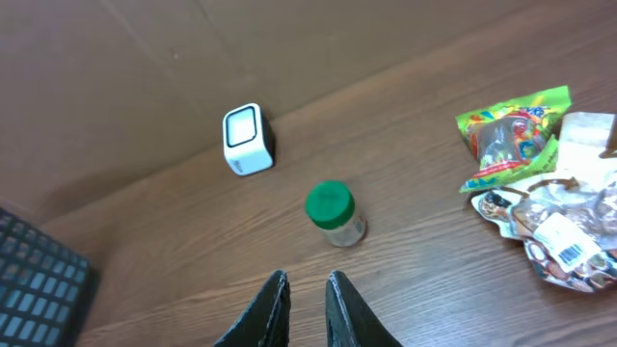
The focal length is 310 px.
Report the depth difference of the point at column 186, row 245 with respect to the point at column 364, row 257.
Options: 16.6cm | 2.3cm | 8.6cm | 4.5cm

16.6cm

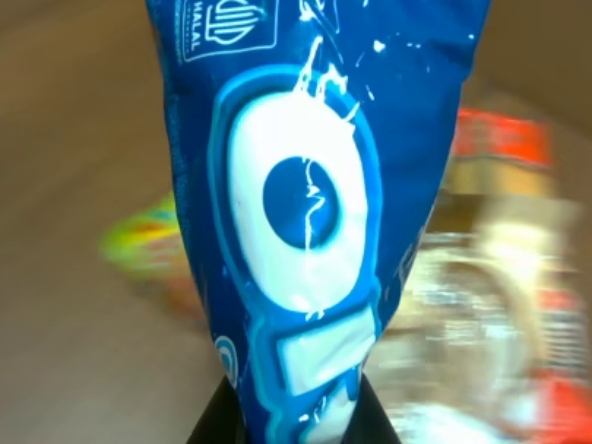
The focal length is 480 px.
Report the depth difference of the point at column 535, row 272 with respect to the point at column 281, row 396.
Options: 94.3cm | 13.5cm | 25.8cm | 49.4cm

25.8cm

